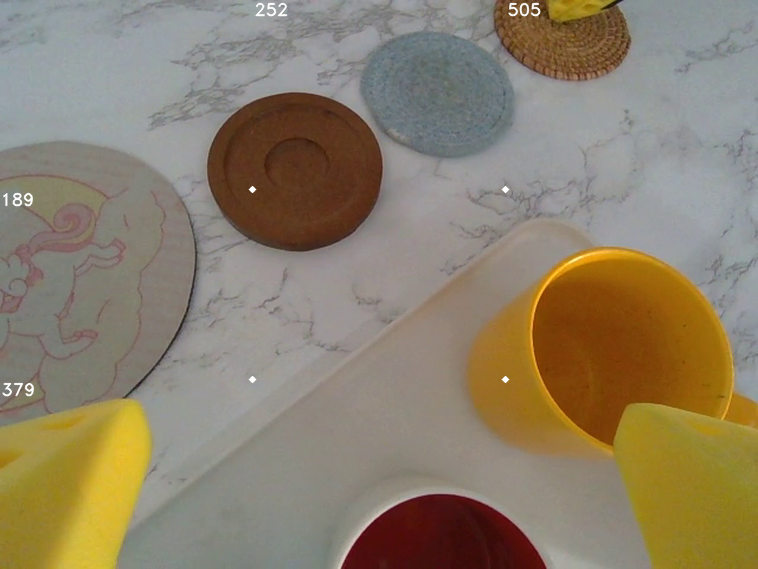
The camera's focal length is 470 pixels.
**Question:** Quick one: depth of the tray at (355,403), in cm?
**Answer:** 25.1 centimetres

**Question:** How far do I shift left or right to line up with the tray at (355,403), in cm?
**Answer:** 1.5 centimetres to the left

